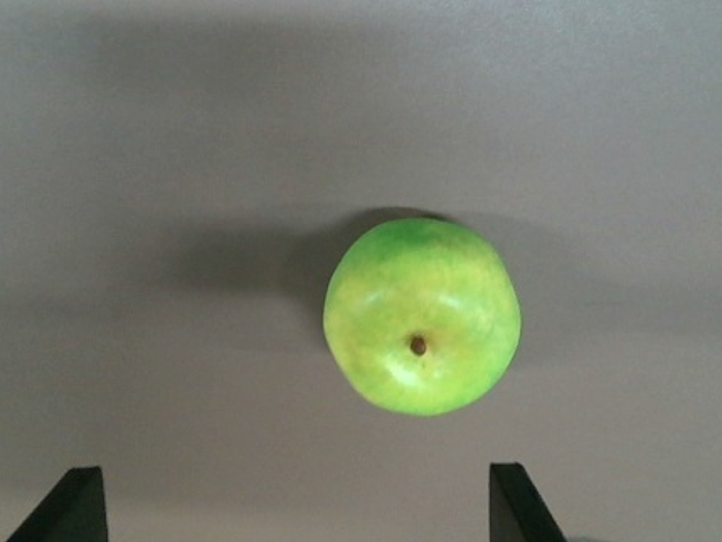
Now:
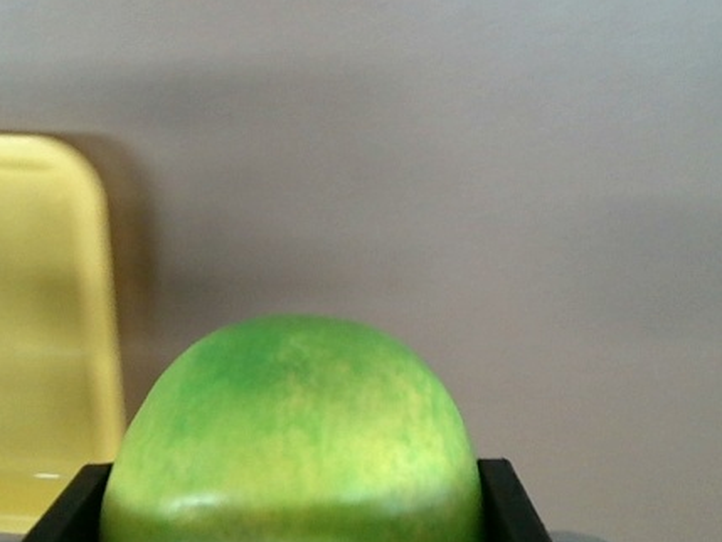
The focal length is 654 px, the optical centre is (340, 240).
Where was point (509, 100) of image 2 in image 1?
[24, 152]
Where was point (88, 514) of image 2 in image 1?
on the gripper
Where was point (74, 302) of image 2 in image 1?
out of view
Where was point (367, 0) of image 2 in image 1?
out of view
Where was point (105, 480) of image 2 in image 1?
on the gripper
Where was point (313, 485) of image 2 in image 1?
moved
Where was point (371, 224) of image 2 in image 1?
out of view
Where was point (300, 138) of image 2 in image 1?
out of view
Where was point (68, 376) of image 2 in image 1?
out of view
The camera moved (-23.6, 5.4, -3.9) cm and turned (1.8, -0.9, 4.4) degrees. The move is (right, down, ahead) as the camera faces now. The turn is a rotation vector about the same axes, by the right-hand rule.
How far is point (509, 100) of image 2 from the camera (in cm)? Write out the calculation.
In image 1: (24, 152)
Lens distortion: small
Corrected for the turn = (24, 152) rotated by (-1.8, 0.9, -4.4) degrees = (33, 197)
Shift in x = 33 - 509 = -476 px
Pixels from centre = 33 - 340 = -307 px
Depth = (focal length · move right - pixels from centre · move ahead) / shift = (654 · (-23.6) - (-307) · (-3.9)) / (-476) = (-15434.4 - 1197.3) / (-476) = -16631.7 / (-476) = 34.9 cm
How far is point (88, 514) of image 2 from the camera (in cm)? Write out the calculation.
In image 1: it moves with the camera, so can't triangulate
Depth by eye ≈ 13.4 cm
